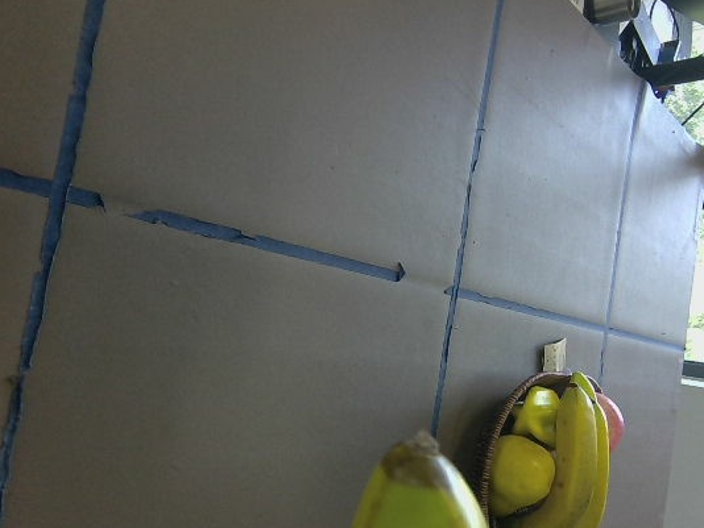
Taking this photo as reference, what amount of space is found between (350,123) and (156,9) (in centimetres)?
17.7

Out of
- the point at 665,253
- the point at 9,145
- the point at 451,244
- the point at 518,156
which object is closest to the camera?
the point at 9,145

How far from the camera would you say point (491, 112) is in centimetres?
66.7

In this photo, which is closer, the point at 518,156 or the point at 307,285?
the point at 307,285

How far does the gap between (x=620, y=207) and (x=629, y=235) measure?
0.194 ft

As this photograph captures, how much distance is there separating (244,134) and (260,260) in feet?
0.299

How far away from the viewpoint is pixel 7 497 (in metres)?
0.346

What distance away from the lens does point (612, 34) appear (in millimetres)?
953

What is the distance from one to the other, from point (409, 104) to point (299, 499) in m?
0.361

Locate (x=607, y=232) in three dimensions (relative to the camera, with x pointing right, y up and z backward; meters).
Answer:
(0.379, 0.047, -0.898)

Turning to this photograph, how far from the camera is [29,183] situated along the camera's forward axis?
34.9cm

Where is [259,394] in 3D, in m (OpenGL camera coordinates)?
(-0.070, -0.099, -0.464)

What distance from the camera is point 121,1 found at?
15.02 inches

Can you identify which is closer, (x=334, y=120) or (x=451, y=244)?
(x=334, y=120)

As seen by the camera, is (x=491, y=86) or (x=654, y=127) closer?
(x=491, y=86)

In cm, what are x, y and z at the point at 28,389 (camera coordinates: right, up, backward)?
(-18.2, -7.1, -35.2)

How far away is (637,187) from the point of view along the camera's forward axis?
97.3cm

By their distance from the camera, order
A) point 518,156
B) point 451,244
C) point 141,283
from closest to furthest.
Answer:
point 141,283, point 451,244, point 518,156

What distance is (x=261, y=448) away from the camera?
0.468 metres

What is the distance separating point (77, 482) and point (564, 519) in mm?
467

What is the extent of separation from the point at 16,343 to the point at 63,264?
0.051 meters

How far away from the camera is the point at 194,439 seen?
16.83 inches

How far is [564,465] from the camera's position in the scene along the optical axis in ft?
2.051
